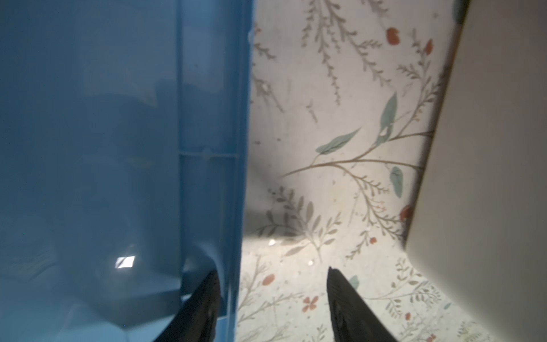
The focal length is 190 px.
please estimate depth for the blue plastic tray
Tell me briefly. 7.2 centimeters from the camera.
